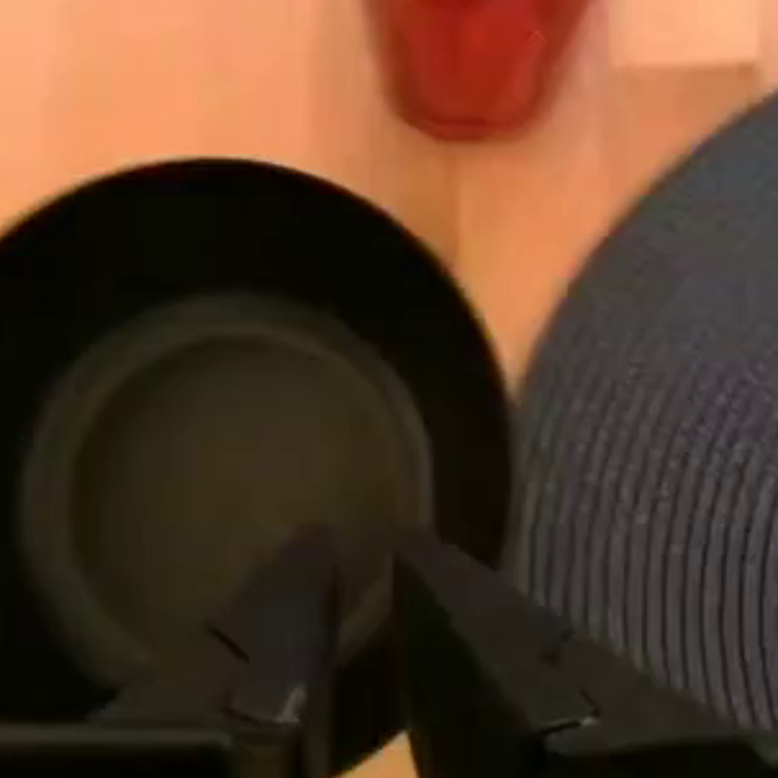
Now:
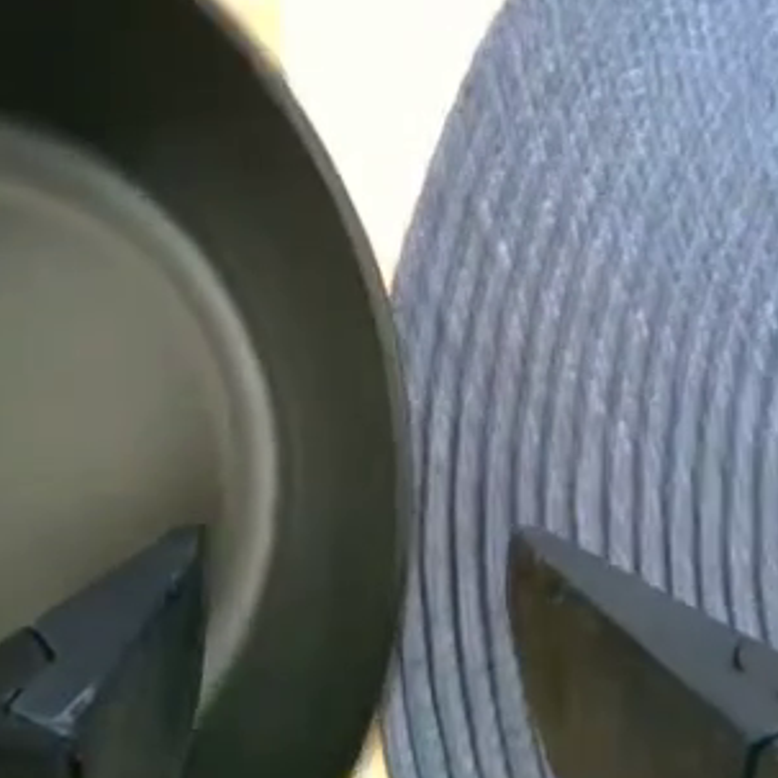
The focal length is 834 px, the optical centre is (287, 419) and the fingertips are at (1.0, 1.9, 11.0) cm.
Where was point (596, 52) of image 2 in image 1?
[644, 292]
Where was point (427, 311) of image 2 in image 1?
[529, 430]
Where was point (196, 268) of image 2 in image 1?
[396, 388]
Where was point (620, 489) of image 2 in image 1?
[637, 546]
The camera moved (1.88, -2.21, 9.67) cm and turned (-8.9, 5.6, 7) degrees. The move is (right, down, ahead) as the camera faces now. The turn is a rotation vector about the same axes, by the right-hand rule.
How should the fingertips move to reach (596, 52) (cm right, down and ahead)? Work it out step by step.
Match in image 1: (644, 292)
Lens distortion: small
With the camera's turn undone = (644, 292) rotated by (8.9, -5.6, -7) degrees = (537, 124)
Parallax in y = 124 - 52 = 72 px
Pixels from centre = 124 - 419 = -295 px
Depth = (focal length * move down - pixels from centre * move ahead) / parallax = (834 * (-2.21) - (-295) * 9.67) / 72 = (-1843.14 - (-2852.65)) / 72 = 1009.51 / 72 = 14.0 cm
Right of the camera = (x - centre x) * depth / focal length = (596 - 287) * 14.0 / 834 = 5.2 cm
Down from the camera = (y - centre y) * depth / focal length = (52 - 419) * 14.0 / 834 = -6.2 cm
Offset = (right, down, depth) - fingertips = (5.2, -6.2, 14.0) - (1.0, 1.9, 11.0) = (4.2, -8.1, 3.0) cm
If I closed now, would that point be between the fingertips? no
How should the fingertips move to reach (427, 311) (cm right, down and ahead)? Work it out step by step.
Match in image 1: (529, 430)
Lens distortion: small
With the camera's turn undone = (529, 430) rotated by (8.9, -5.6, -7) degrees = (437, 277)
Parallax in y = 277 - 311 = -34 px
Pixels from centre = 277 - 419 = -142 px
Depth = (focal length * move down - pixels from centre * move ahead) / parallax = (834 * (-2.21) - (-142) * 9.67) / (-34) = (-1843.14 - (-1373.14)) / (-34) = -470 / (-34) = 13.8 cm
Right of the camera = (x - centre x) * depth / focal length = (427 - 287) * 13.8 / 834 = 2.3 cm
Down from the camera = (y - centre y) * depth / focal length = (311 - 419) * 13.8 / 834 = -1.8 cm
Offset = (right, down, depth) - fingertips = (2.3, -1.8, 13.8) - (1.0, 1.9, 11.0) = (1.3, -3.7, 2.8) cm
If I closed now, would that point be between the fingertips? no
